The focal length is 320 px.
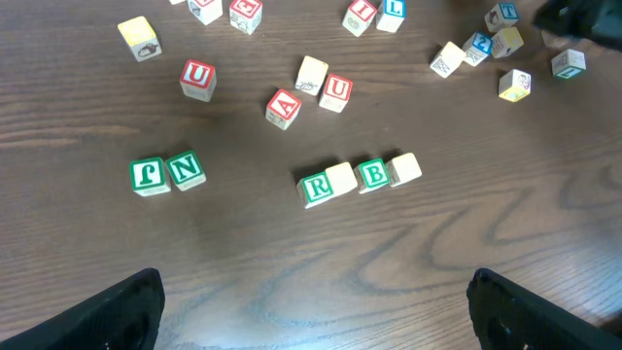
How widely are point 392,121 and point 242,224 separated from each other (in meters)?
0.232

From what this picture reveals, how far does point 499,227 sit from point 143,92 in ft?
1.538

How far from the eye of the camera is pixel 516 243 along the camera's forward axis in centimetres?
41.0

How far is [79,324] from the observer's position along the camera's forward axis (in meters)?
0.065

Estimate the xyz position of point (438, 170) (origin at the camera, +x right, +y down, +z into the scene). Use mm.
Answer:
(164, -6, 413)

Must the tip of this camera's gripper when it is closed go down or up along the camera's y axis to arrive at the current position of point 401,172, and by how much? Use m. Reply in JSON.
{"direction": "up", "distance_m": 0.037}

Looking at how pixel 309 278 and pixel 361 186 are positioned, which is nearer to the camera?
pixel 309 278

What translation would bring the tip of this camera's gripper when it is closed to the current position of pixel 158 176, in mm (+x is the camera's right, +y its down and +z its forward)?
(-151, -33, 214)

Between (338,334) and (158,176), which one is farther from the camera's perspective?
(338,334)

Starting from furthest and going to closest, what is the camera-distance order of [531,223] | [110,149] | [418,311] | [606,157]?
[606,157] > [531,223] > [418,311] > [110,149]

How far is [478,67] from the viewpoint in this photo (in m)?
0.473

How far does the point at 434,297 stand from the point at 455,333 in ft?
0.151

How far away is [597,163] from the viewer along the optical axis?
1.558 ft

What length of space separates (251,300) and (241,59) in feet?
0.930

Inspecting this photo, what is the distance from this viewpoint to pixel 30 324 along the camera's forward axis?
28.3 centimetres

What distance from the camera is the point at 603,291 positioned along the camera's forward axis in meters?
0.419

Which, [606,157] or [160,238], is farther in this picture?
[606,157]

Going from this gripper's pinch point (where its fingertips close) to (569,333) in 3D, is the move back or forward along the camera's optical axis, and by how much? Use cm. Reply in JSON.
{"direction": "back", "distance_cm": 3.4}

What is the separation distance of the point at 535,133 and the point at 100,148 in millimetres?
571

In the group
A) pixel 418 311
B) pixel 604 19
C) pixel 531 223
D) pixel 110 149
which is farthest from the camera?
pixel 531 223

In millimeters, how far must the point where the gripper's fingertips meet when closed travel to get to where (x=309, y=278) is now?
262

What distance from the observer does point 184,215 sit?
33.4cm

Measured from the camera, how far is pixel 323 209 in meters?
0.367

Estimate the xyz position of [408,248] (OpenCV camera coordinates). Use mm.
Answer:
(114, 87, 378)

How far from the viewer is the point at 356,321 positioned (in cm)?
34.4

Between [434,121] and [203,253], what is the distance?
0.337 meters

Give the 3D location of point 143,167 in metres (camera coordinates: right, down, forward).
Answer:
(-0.167, -0.007, 0.308)
